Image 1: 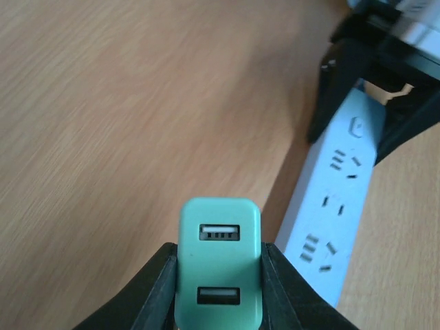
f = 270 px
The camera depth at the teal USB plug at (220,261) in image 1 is 0.080 meters.
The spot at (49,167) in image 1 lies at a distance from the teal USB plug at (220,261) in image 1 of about 0.157 meters.
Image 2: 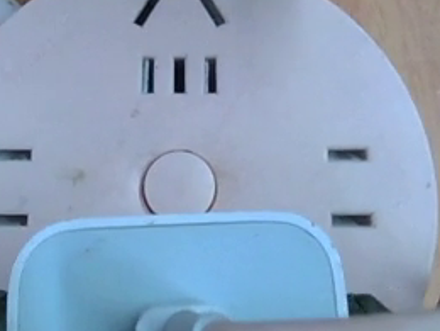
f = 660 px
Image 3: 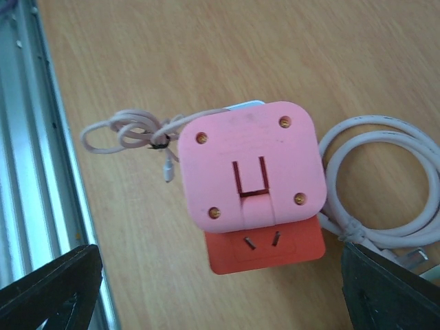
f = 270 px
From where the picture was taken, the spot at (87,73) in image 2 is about 0.132 meters away.
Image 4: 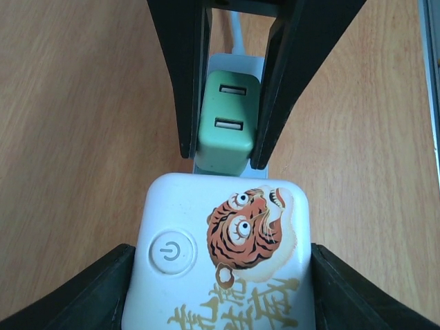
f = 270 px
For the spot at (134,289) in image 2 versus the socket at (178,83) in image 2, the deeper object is the socket at (178,83) in image 2.
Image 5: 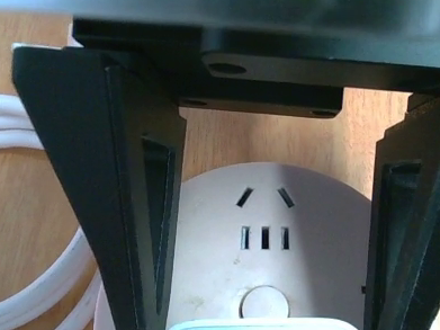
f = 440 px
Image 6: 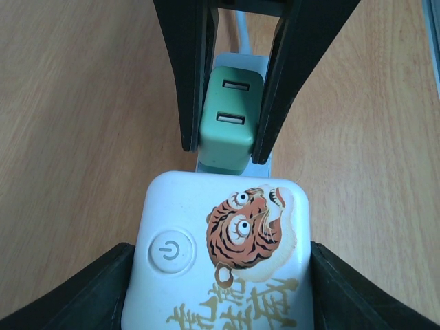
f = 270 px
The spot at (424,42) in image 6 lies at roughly 0.238 meters from the camera.
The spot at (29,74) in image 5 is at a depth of 0.087 meters.
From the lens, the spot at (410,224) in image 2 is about 0.132 meters away.
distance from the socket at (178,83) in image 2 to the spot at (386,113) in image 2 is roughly 0.042 meters
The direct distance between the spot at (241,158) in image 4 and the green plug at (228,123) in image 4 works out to 0.017 meters.
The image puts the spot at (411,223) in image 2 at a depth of 0.132 meters.
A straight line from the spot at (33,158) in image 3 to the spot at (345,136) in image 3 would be 0.295 meters long.
